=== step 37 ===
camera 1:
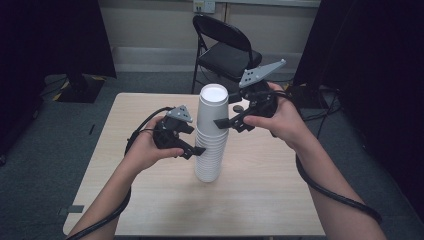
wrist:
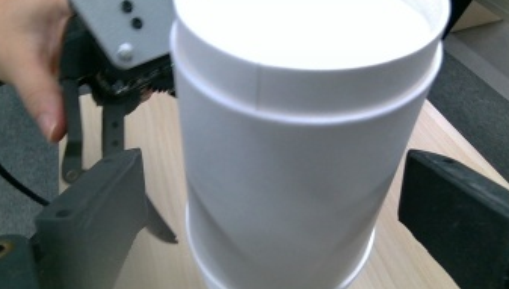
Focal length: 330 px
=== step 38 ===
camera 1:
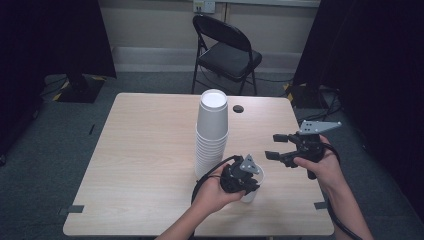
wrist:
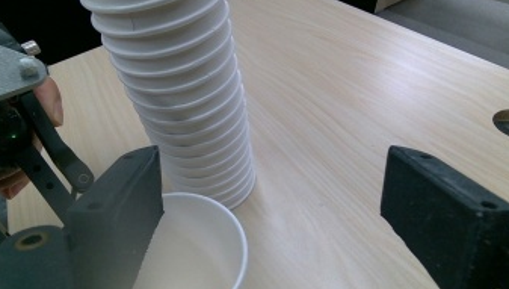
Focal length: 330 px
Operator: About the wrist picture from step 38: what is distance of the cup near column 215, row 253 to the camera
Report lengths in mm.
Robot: 222 millimetres
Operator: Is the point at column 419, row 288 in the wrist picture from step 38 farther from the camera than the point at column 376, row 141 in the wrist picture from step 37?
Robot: yes
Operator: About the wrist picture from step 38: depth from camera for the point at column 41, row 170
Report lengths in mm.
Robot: 151 millimetres
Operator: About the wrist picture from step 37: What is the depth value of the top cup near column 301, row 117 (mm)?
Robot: 73 millimetres
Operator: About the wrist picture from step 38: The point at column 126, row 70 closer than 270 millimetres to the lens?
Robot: yes
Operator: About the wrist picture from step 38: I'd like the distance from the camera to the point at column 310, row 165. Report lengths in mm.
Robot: 351 millimetres
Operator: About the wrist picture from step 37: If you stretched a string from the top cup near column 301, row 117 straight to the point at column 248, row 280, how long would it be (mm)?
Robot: 85 millimetres
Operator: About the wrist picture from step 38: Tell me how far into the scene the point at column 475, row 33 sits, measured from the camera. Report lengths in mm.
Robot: 1697 millimetres
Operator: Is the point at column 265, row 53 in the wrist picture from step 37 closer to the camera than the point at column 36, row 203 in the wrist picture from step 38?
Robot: yes
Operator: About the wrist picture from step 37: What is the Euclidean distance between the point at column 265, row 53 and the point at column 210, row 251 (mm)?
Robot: 90 millimetres
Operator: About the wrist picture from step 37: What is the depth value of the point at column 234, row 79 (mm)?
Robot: 74 millimetres
